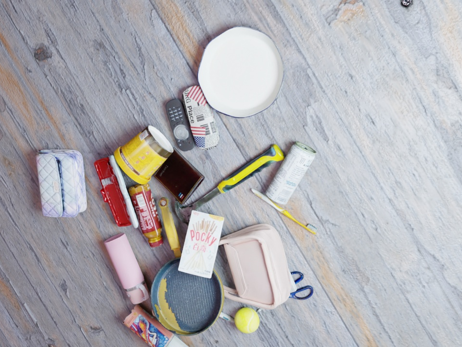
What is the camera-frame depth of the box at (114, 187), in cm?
119.5
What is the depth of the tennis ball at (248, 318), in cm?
116.8
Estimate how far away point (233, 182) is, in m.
1.107
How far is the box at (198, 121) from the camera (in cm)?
110.4
